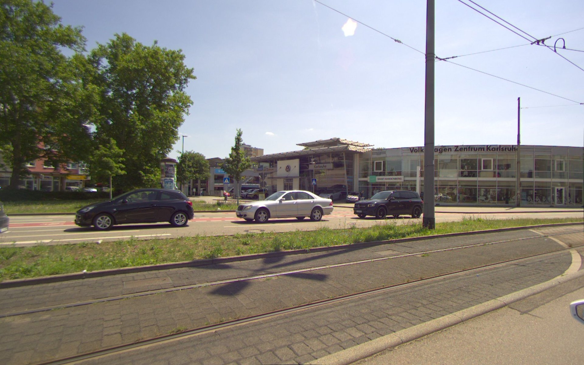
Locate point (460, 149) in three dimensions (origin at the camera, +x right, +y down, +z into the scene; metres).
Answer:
(20.77, -4.24, 37.37)

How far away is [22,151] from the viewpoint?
33796 mm

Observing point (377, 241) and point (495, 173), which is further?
point (495, 173)

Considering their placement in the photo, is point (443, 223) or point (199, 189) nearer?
point (443, 223)

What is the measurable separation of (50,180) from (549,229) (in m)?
64.3

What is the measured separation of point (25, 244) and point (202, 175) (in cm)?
6951

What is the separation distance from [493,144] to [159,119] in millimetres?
38889

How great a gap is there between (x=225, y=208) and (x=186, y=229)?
39.0ft

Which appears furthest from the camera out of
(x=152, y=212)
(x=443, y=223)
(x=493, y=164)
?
(x=493, y=164)

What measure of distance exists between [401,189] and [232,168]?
29035 mm

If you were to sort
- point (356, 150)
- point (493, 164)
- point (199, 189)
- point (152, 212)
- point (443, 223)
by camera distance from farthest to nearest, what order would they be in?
point (199, 189) > point (356, 150) > point (493, 164) > point (443, 223) > point (152, 212)

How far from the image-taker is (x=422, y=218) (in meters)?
10.7

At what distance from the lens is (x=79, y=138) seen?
28008mm

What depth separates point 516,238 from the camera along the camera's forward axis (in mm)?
9385

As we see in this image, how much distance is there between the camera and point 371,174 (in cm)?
4228

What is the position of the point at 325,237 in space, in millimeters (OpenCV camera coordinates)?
(789, 1298, 7638)

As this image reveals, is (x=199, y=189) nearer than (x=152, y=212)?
No

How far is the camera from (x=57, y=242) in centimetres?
664

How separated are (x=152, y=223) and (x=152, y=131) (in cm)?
2369

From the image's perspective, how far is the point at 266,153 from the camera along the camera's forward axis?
5186 cm

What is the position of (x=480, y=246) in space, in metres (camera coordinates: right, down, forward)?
(4.86, 1.55, 7.82)

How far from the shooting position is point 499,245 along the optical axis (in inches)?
322

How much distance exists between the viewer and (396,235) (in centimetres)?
879
